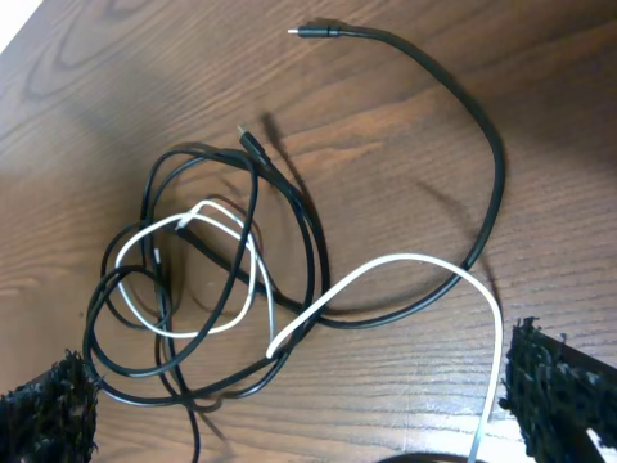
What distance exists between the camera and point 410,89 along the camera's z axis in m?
0.24

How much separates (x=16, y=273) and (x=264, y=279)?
1.351 feet

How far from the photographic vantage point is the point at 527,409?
81 millimetres

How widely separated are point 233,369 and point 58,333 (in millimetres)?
268

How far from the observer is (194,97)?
0.34m

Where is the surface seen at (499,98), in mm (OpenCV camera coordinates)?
(96, -67, 214)

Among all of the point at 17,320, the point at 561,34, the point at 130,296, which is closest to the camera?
the point at 561,34

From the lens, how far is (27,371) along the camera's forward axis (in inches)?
19.30

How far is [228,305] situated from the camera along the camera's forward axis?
12.23 inches

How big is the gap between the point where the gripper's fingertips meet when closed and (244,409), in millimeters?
228

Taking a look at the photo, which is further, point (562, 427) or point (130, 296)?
point (130, 296)

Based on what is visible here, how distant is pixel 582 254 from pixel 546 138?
0.06 metres

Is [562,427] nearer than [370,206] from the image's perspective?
Yes

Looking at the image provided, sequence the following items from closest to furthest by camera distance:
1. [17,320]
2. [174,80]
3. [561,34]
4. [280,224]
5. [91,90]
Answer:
[561,34]
[280,224]
[174,80]
[91,90]
[17,320]

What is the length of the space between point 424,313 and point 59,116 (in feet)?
1.50

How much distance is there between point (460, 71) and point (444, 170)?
53 millimetres

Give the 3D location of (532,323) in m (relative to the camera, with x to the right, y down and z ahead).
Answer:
(0.106, 0.044, 0.203)

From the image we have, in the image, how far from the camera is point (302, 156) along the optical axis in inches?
10.92

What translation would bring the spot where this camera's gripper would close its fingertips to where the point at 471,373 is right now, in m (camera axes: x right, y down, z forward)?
(0.088, 0.038, 0.123)

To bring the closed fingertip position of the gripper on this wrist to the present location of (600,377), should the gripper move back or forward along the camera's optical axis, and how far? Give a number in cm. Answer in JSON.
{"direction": "back", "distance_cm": 2.2}

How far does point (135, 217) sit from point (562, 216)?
1.079 ft

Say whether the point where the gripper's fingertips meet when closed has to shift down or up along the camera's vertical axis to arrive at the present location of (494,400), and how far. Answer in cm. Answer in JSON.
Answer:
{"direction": "down", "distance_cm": 4.9}

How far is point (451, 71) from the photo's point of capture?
227 mm

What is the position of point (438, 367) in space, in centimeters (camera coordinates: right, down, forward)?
(6.9, 7.2, 22.6)

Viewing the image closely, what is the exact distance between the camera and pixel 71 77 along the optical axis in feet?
1.48

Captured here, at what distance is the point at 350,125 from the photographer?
259mm

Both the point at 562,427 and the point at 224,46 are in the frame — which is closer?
the point at 562,427
